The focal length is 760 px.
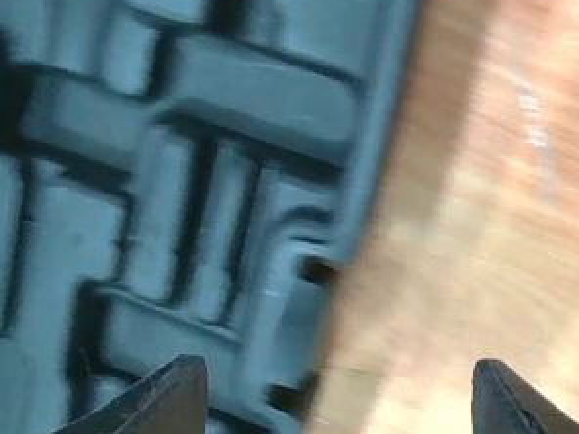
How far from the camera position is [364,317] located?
0.202 m

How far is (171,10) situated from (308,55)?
0.109ft

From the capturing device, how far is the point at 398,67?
6.25 inches

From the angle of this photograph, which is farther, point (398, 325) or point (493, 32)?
point (398, 325)

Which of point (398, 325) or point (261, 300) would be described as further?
point (398, 325)

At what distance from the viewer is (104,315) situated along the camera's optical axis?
208 mm

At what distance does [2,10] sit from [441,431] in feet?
0.507

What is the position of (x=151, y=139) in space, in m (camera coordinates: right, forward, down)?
(-0.033, 0.191, -0.018)

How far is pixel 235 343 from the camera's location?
192 millimetres

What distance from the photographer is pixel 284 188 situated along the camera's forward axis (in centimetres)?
17.7

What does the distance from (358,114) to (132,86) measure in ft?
0.195

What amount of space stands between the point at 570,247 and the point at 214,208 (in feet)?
0.285

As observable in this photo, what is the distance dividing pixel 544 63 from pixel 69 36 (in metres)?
0.115

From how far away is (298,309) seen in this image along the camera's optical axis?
6.87 inches

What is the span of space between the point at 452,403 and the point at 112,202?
102 mm

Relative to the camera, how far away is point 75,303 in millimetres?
205

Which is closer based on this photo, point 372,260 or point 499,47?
point 499,47

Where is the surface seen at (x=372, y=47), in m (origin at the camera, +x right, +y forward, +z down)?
(0.018, 0.162, -0.035)

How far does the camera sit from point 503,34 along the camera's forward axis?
177 mm

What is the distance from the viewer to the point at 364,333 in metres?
0.203

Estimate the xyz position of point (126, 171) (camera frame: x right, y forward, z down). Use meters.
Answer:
(-0.041, 0.201, -0.011)
